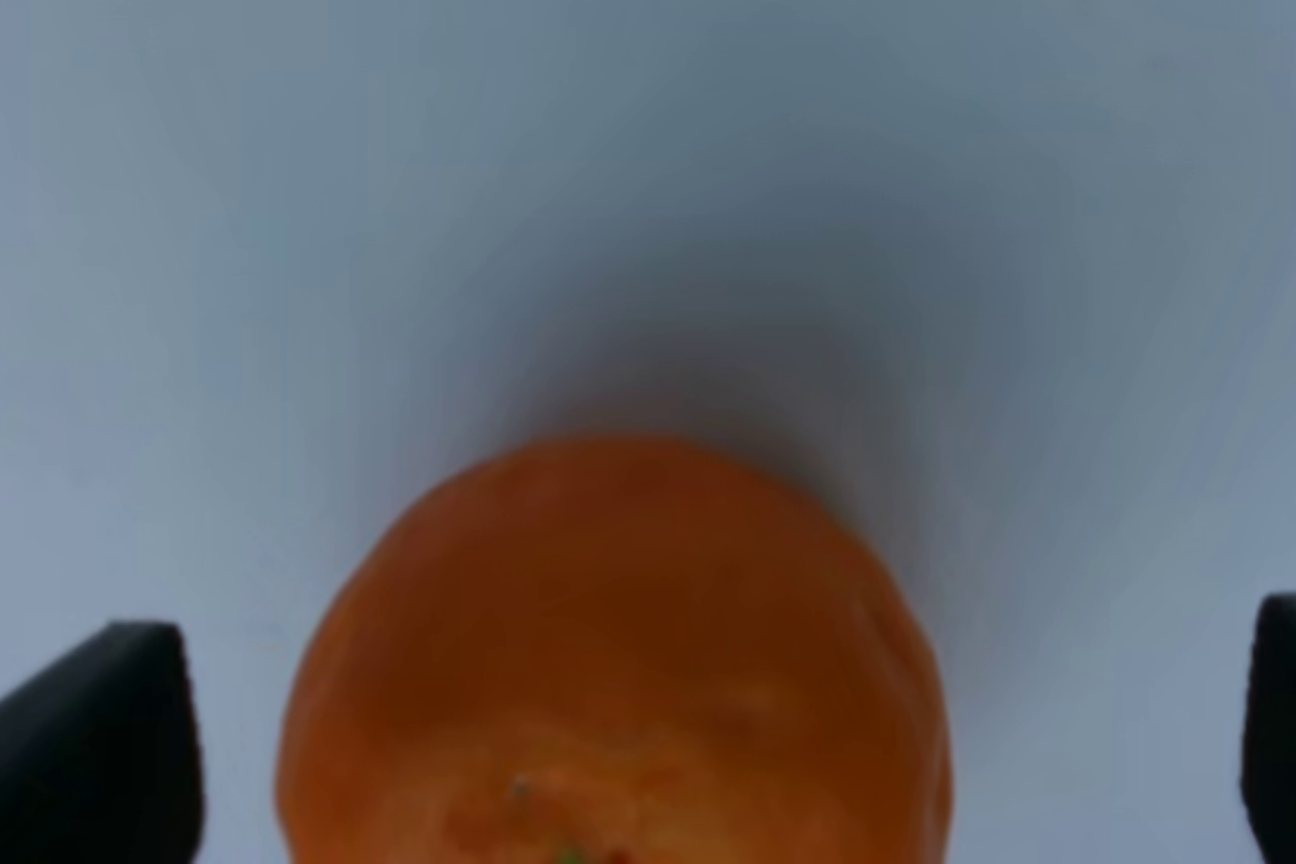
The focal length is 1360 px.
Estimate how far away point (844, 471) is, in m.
0.18
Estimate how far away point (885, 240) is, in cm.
16.8
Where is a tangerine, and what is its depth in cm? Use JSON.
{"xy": [614, 663], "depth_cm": 13.0}
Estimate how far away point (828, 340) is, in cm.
17.1
